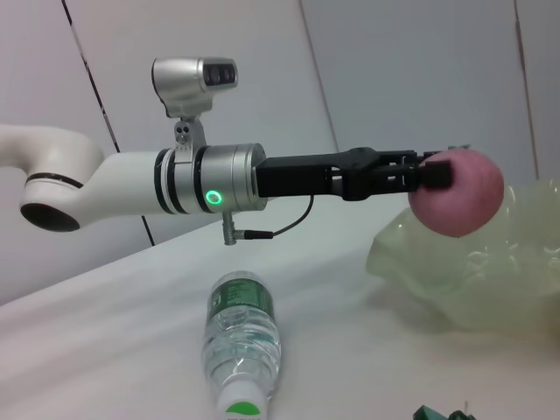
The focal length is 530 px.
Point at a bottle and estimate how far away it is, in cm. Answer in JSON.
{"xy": [241, 339], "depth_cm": 38.0}
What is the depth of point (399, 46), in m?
0.693
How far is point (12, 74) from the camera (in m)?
0.749
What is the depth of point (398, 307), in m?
0.467
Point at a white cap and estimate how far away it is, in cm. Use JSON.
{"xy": [241, 400], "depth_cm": 32.9}
